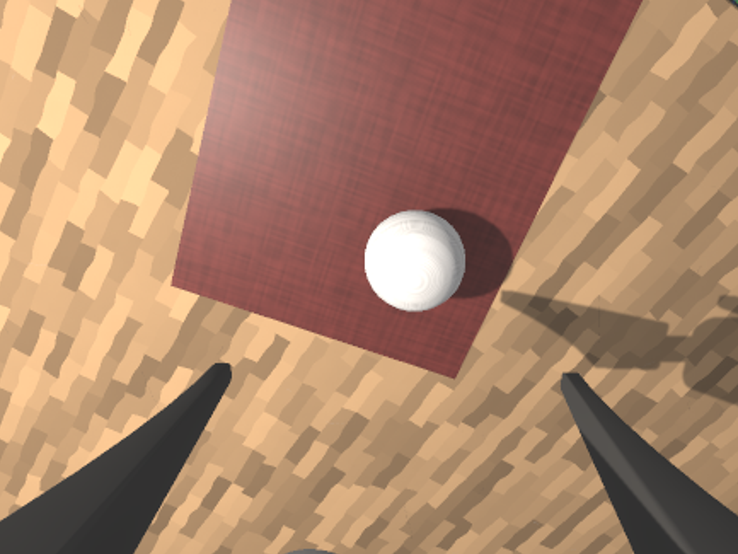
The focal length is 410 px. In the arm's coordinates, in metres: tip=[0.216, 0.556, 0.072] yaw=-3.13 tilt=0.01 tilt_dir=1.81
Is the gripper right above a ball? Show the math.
Ball: at (415, 259)
Going straight down, the gripper lands at: (401, 271)
Gap right in the picture ~ 0.007 m
Gap up in the picture ~ 0.006 m
Picture right, in the arm's axes = (cos(yaw), sin(yaw)) = (cos(-3.13), sin(-3.13)) = (-1.000, -0.012)
Picture up, in the arm's axes = (-sin(yaw), cos(yaw)) = (0.012, -1.000)
Move = gap right * picture right + gap up * picture up = 0.007 * (-1.000, -0.012) + 0.006 * (0.012, -1.000) = (-0.007, -0.006) m
Goal = tip + move = (0.216, 0.556) + (-0.007, -0.006) = (0.209, 0.550) m
Distance to move = sqrt((-0.007)**2 + (-0.006)**2) = 0.009 m
Lined up (within 0.02 m)? 0.009 < 0.02, so yes
